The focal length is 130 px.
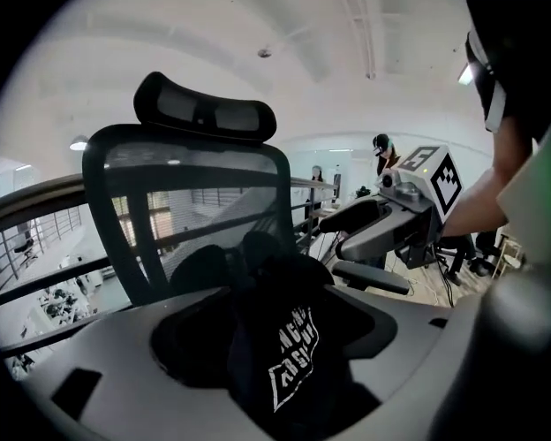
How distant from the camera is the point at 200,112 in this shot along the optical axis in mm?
240

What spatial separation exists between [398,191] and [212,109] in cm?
43.0

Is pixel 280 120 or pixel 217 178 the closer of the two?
pixel 217 178

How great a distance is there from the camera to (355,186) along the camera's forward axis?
5018 mm

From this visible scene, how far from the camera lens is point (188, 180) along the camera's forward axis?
0.248 m

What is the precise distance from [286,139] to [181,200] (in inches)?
130.79

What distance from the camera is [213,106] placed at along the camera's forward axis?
265 mm

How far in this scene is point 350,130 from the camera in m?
2.111

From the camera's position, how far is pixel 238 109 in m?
0.313

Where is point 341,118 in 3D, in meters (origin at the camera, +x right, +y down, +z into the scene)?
(1.317, -2.044, 2.130)

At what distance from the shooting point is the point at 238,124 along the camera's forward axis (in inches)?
12.34

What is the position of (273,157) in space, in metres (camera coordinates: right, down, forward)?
(-0.007, -0.208, 0.417)

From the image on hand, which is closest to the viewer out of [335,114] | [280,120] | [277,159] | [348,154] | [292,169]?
[277,159]

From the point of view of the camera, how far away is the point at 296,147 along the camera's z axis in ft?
13.428

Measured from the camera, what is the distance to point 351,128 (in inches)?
82.20

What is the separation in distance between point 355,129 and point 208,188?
298.3 centimetres

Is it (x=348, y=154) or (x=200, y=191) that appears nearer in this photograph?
(x=200, y=191)

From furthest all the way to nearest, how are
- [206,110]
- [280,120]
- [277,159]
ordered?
[280,120] > [277,159] > [206,110]

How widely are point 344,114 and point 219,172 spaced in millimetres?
3069

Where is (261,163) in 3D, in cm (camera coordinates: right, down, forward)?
(-4.2, -17.5, 39.2)

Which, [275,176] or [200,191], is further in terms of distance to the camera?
[275,176]

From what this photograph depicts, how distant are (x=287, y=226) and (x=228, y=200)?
0.704ft
